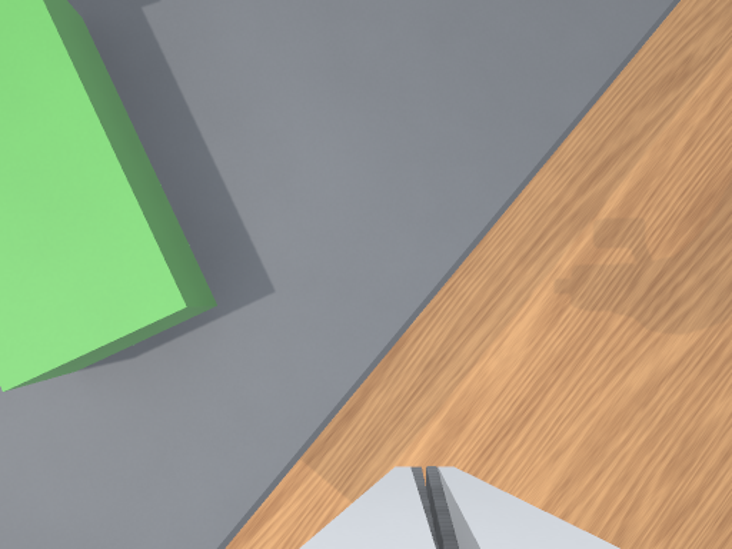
measured depth of the block @ [77, 208] (inches): 4
the point at [522, 25] distance from viewpoint (inches): 6
farther from viewpoint the point at [306, 525] vs the point at [89, 65]: point at [306, 525]
farther one between the point at [659, 43] and the point at [346, 228]: point at [659, 43]
point-to-point distance the point at [346, 228]–the point at [306, 525] (inches): 32
the point at [76, 300] distance to camera (inches): 4
